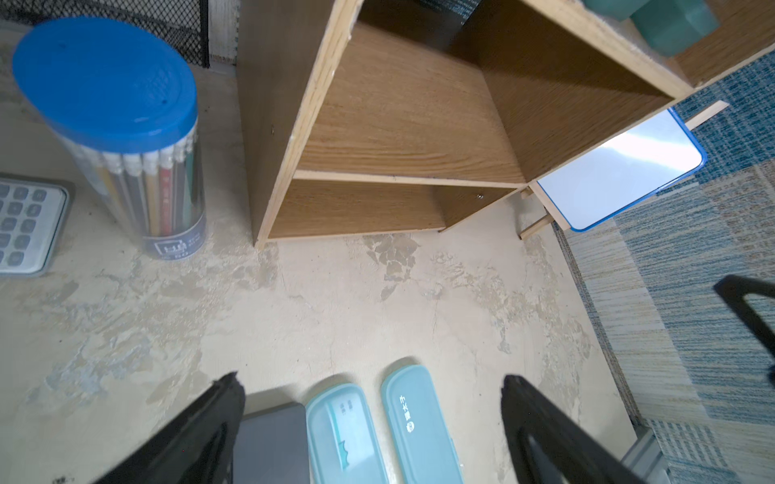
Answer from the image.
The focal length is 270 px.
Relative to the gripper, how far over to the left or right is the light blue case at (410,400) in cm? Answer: 4.4 centimetres to the right.
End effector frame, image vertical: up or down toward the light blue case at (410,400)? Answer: Down.
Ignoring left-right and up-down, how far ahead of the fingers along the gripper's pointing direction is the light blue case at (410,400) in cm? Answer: 15.3 centimetres.
